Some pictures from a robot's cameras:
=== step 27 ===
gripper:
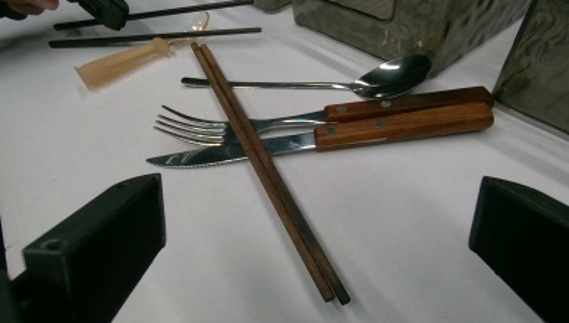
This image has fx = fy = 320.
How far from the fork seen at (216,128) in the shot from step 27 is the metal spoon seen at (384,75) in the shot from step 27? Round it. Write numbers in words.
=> twelve centimetres
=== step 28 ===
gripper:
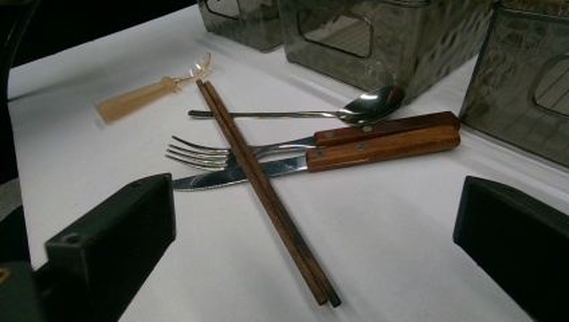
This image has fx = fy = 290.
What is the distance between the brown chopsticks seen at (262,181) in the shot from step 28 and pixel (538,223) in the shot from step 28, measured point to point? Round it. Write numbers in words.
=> fourteen centimetres
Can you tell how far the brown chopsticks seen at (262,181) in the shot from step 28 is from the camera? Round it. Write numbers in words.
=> nineteen centimetres
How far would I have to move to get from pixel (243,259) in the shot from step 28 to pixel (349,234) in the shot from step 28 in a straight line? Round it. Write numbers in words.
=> six centimetres
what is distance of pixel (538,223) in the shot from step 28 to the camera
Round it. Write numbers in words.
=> six centimetres
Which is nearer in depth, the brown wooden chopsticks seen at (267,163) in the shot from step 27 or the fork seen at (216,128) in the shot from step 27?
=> the brown wooden chopsticks
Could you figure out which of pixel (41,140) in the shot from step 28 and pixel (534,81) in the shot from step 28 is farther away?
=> pixel (41,140) in the shot from step 28
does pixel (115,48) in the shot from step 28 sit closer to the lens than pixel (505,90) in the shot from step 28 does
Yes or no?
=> no
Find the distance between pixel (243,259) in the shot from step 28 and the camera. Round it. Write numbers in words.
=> sixteen centimetres
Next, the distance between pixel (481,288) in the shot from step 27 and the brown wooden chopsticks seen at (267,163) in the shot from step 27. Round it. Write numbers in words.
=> eleven centimetres
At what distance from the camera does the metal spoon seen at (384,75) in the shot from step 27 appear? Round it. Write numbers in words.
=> twenty-one centimetres
